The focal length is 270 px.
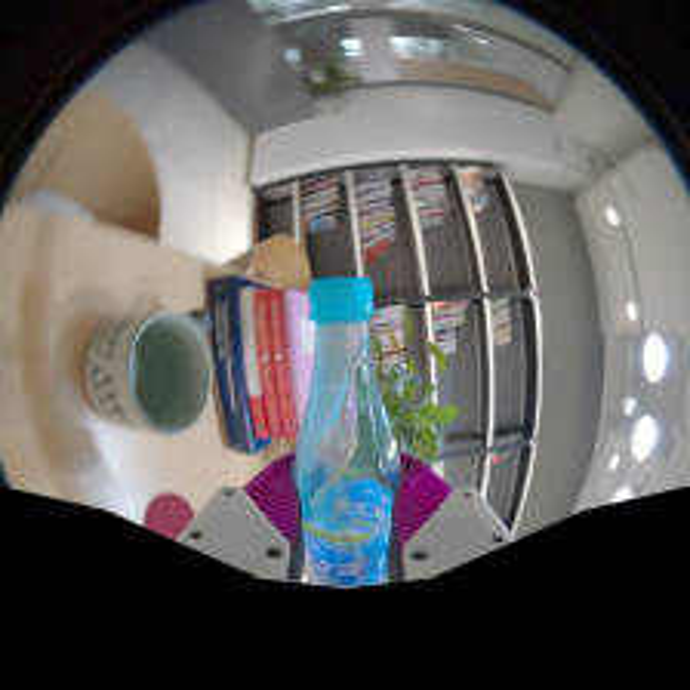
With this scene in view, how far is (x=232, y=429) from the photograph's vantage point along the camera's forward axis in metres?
0.34

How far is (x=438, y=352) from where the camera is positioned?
0.66 metres

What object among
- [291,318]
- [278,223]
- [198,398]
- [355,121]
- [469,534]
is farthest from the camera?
[278,223]

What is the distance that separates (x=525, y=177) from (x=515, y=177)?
0.10 m

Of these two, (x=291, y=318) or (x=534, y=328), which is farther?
(x=534, y=328)

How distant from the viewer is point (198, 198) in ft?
4.01

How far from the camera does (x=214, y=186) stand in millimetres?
1358

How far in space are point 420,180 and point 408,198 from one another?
24.8cm

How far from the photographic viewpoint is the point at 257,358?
34.3cm

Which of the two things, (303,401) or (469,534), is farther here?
(303,401)

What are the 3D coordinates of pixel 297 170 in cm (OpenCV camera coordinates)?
(-37.2, -132.0, 172.2)

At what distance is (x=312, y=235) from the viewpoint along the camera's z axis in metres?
2.08

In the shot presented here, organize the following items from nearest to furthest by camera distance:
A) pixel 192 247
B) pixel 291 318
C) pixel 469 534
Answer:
1. pixel 469 534
2. pixel 291 318
3. pixel 192 247

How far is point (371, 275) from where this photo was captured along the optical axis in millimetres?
2001

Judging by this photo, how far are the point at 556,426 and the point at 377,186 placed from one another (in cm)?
255.8

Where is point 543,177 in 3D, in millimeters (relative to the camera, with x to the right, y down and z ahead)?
(1765, -1491, 1501)

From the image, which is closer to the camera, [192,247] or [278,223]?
[192,247]

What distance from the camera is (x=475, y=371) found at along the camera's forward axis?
189.6cm

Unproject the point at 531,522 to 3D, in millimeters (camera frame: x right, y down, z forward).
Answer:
(1995, 1917, 1819)

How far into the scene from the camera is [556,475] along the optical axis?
177.6cm

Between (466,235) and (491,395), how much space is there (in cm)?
119.6

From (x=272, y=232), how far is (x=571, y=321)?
2.77m

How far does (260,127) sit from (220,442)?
2.43 metres
